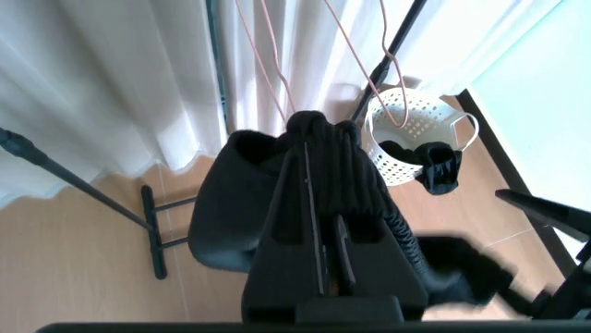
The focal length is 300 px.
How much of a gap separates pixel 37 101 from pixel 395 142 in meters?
1.454

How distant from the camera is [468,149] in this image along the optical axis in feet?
5.335

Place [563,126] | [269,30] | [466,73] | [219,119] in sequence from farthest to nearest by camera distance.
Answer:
[466,73] → [563,126] → [219,119] → [269,30]

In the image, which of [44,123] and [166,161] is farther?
[166,161]

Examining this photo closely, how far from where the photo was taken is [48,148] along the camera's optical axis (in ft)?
3.361

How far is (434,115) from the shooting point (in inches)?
53.76

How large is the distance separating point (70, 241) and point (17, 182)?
296mm

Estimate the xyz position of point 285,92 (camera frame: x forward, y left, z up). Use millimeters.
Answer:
(1138, 30, 280)

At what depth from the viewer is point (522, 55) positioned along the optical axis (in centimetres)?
134.9

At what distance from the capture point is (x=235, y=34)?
2.525ft

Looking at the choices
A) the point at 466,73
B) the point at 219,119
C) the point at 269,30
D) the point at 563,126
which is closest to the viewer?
the point at 269,30

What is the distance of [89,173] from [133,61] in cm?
72.4

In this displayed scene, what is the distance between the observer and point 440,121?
4.445 feet

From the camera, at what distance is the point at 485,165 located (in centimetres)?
160.0

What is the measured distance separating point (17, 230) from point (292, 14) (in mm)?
1374

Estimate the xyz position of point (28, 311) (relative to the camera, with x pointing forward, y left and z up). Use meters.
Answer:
(1.108, 0.984, -0.537)

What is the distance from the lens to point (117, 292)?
1.162 metres

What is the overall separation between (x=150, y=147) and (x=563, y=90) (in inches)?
67.16

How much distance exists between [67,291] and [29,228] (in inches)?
12.73

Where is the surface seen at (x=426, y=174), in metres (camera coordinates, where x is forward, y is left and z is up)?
(1.185, -0.522, -0.031)

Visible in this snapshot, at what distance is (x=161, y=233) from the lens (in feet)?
4.158

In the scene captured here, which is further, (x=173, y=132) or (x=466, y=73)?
(x=466, y=73)

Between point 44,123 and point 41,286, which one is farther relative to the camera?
point 41,286
